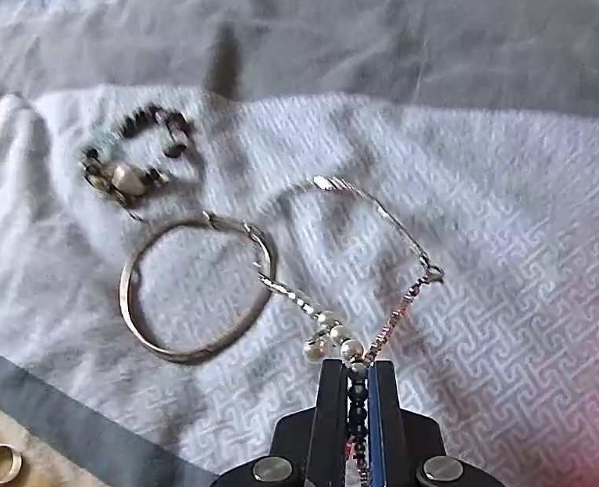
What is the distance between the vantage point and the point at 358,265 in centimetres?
17.8

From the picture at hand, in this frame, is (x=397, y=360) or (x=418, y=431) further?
(x=397, y=360)

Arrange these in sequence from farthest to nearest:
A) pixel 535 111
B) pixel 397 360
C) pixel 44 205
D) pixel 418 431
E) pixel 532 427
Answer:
pixel 44 205 → pixel 535 111 → pixel 397 360 → pixel 532 427 → pixel 418 431

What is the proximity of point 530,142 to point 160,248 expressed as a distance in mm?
169

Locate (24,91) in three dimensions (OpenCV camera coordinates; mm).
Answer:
(-237, -128, 349)

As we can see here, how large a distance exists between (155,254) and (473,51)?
19.2 centimetres

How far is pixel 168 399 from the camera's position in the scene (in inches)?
6.60

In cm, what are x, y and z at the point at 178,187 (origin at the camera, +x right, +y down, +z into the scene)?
(-5.9, -2.7, 22.9)

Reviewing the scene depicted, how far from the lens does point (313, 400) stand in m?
0.153

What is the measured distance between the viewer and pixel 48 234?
0.229 metres

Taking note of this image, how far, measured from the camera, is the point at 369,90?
23.2 cm

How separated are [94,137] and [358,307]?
197 millimetres

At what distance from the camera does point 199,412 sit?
0.162 m

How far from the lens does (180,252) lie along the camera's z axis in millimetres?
207

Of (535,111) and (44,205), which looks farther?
(44,205)

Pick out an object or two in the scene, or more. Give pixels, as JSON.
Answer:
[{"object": "necklace", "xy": [329, 182]}]

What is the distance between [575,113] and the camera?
0.626ft

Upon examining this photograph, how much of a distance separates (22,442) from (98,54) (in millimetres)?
288
